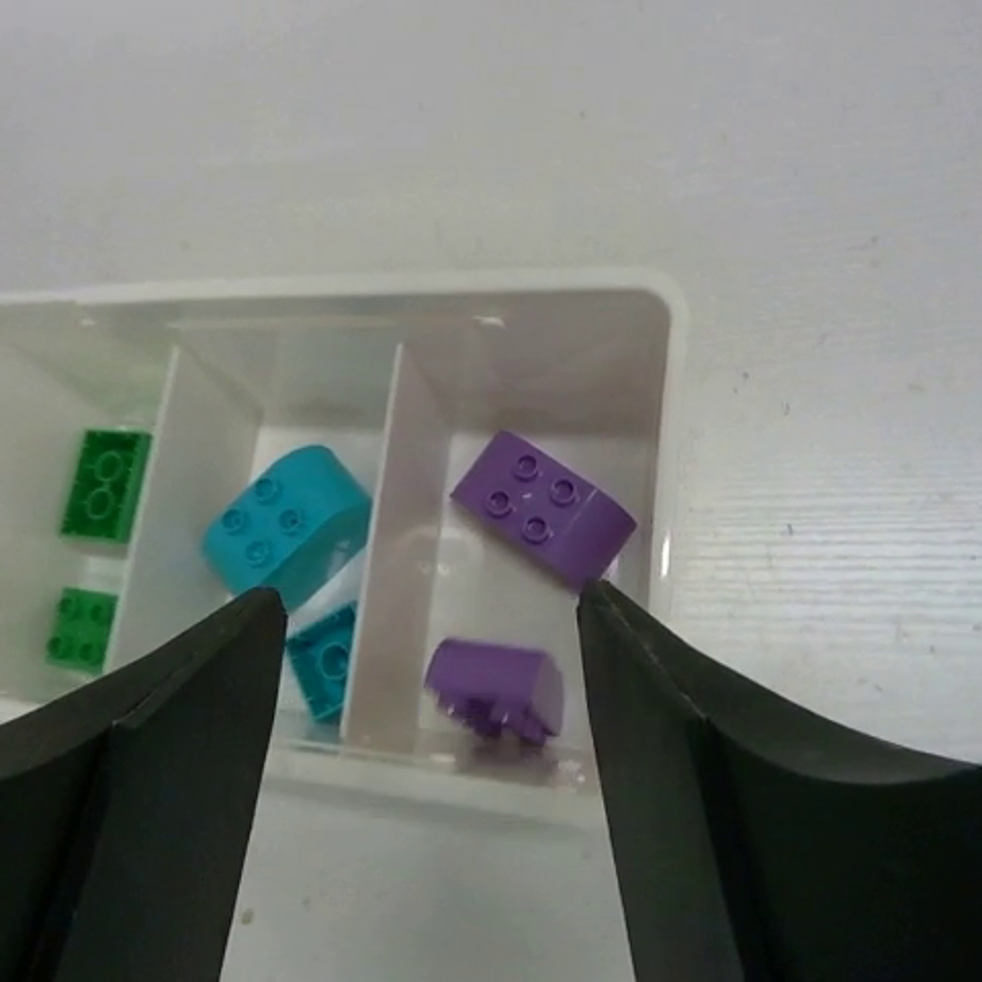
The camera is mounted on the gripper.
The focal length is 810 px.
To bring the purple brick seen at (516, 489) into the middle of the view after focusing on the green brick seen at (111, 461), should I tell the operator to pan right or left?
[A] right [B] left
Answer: [A] right
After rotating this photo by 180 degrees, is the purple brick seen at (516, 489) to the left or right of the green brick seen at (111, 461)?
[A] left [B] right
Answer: [A] left
